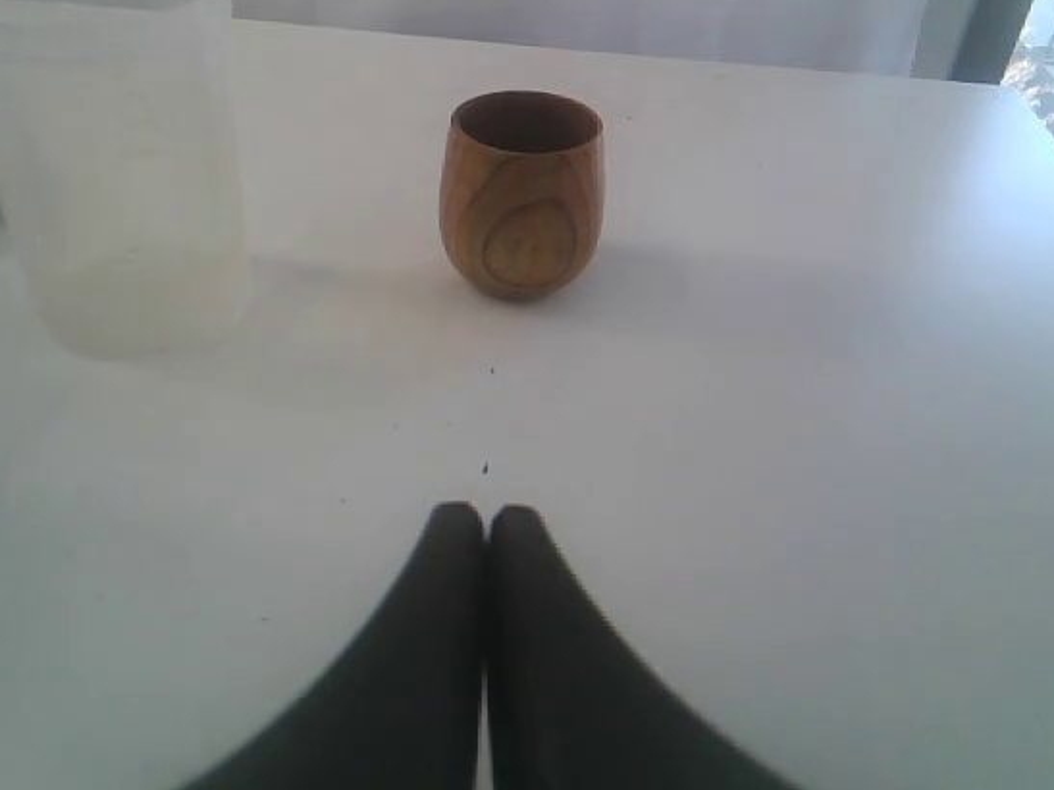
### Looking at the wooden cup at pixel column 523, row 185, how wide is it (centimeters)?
7.6 cm.

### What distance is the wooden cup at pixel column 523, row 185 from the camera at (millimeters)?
417 mm.

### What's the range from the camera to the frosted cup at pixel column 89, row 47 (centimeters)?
32.2 cm.

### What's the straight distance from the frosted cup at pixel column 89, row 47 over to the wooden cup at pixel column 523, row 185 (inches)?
7.1 in.

